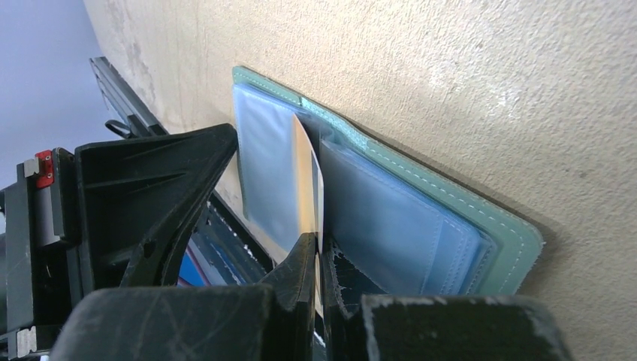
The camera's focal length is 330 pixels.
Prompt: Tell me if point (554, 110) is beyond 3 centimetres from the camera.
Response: yes

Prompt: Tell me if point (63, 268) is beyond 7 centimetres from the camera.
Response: yes

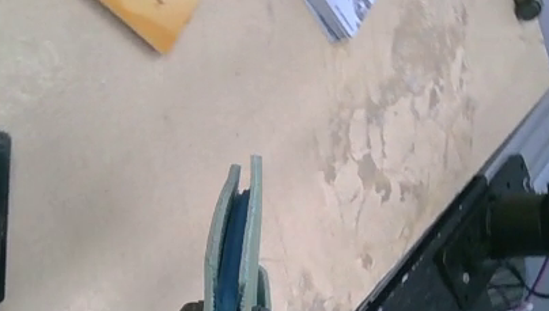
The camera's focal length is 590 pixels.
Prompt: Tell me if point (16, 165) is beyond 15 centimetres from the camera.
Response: yes

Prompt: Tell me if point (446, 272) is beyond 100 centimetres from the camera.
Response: no

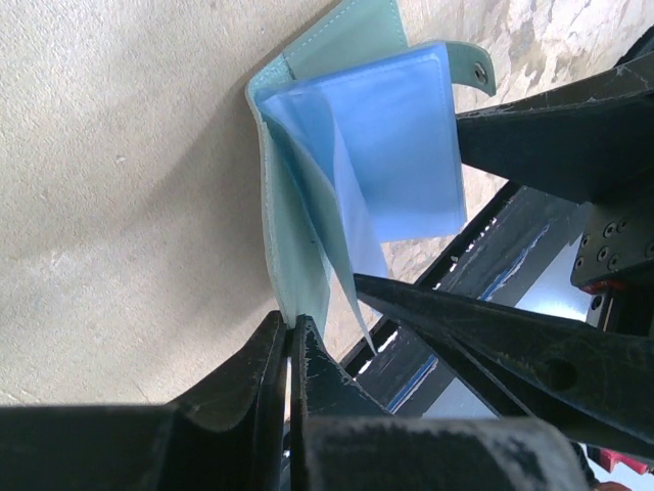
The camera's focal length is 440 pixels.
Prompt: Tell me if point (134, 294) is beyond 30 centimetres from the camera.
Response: no

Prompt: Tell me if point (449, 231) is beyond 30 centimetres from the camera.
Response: no

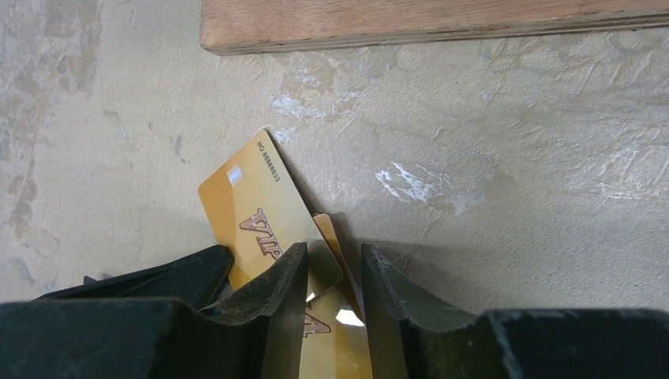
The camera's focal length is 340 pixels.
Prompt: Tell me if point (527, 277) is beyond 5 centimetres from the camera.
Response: yes

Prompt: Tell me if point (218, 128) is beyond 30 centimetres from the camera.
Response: no

